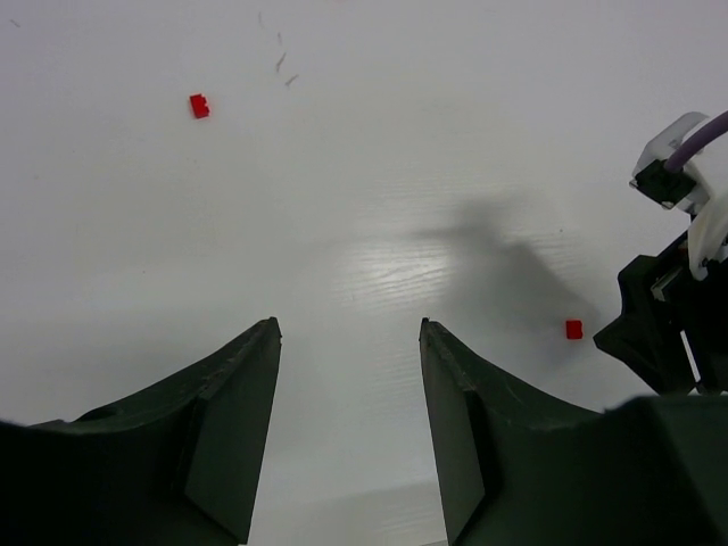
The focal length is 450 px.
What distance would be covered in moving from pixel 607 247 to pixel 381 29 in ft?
0.894

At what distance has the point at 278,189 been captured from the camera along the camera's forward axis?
0.354m

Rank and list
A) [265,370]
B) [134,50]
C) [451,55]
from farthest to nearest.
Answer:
1. [451,55]
2. [134,50]
3. [265,370]

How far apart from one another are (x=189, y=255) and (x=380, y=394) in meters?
0.184

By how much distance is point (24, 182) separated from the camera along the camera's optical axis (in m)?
0.328

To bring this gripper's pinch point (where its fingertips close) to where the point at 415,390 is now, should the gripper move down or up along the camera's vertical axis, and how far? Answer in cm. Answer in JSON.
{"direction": "down", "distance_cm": 7.6}

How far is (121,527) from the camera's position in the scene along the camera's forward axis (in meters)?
0.061

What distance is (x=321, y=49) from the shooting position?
36.7 centimetres

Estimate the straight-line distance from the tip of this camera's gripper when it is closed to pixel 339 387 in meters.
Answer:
0.214

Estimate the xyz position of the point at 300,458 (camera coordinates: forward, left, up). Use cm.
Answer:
(34.2, 5.2, -14.3)

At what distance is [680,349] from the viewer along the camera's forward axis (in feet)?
0.850

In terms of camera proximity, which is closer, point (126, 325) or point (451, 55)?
point (126, 325)

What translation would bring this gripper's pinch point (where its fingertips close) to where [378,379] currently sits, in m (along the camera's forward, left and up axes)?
(0.206, -0.015, -0.066)

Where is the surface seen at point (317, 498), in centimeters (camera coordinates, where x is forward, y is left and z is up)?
(34.2, 3.9, -17.4)

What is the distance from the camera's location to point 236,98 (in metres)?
0.355

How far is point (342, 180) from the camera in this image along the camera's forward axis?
0.362m

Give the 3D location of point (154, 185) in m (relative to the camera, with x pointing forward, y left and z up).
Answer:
(0.341, 0.165, 0.067)

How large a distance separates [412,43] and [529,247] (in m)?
0.200

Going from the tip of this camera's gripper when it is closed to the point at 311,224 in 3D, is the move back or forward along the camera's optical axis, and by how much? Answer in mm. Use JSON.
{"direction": "forward", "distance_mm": 207}

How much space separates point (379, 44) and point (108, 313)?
0.304m

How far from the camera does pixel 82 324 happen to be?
0.327 meters

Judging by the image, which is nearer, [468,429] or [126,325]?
[468,429]

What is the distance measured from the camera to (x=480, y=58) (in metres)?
0.386

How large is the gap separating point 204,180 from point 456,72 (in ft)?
0.756

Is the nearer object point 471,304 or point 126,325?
point 126,325

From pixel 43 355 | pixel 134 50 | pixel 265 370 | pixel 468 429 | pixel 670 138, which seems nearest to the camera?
pixel 468 429

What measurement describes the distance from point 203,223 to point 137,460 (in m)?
0.307
